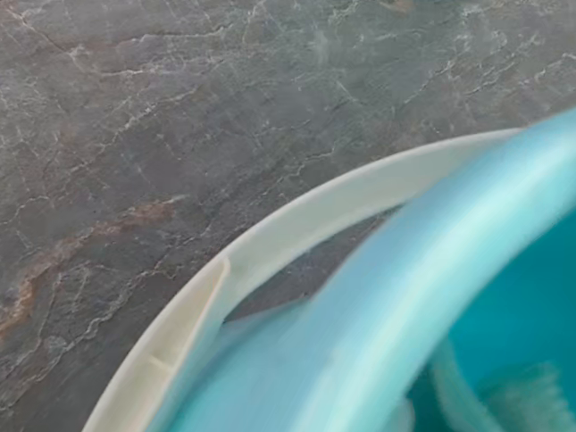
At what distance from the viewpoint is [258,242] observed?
13.1 centimetres

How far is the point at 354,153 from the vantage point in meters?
0.377

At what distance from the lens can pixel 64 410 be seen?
0.828 ft

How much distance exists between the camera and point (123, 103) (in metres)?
0.333

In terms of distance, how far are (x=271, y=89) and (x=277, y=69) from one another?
0.61 inches

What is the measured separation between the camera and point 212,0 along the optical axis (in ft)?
1.278

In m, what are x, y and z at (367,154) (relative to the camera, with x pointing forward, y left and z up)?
(0.381, -0.043, 0.032)

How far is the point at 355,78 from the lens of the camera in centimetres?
40.5

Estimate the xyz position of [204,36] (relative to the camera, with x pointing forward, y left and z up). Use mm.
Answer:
(375, 54, 101)

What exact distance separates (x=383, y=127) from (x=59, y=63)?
197 millimetres

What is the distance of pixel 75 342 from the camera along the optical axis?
0.876ft

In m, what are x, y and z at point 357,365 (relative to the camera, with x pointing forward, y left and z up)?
(0.067, -0.007, -0.015)

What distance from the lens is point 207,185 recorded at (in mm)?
331

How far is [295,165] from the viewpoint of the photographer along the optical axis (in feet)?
1.175
